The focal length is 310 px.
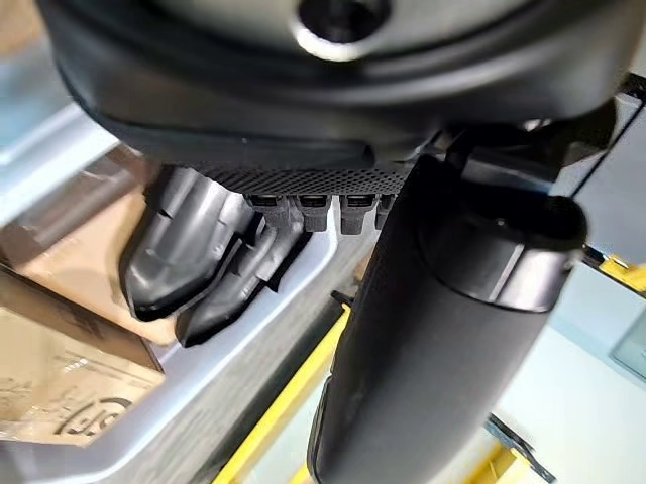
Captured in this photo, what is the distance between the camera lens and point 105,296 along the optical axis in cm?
36.4

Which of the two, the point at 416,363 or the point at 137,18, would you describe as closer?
the point at 137,18

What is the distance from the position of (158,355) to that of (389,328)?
1.758 ft

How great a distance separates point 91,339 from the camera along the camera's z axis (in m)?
0.354

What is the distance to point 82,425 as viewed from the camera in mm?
411

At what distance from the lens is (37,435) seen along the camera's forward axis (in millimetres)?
367

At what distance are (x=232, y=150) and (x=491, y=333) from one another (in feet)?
0.196

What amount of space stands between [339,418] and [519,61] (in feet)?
0.266

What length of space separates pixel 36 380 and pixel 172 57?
0.442 metres

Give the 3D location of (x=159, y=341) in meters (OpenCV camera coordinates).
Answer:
(-0.278, 0.131, 0.473)

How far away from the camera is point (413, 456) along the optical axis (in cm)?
7.4

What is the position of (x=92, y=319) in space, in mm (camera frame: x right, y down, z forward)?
(-302, 76, 372)

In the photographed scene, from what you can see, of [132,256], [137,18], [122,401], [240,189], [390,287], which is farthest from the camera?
[122,401]

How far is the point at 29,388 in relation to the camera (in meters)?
0.320

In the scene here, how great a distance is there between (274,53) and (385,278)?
0.141 ft

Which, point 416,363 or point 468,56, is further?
point 416,363

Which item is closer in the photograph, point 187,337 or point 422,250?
point 422,250

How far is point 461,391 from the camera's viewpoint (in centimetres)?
6.3

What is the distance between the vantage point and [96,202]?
1.045ft

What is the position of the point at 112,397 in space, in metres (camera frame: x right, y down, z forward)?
(-0.318, 0.197, 0.426)

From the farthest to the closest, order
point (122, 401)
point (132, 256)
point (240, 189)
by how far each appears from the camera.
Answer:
point (122, 401) > point (132, 256) > point (240, 189)

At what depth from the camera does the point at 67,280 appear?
1.062ft

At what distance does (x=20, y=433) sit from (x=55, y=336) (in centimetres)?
15.2
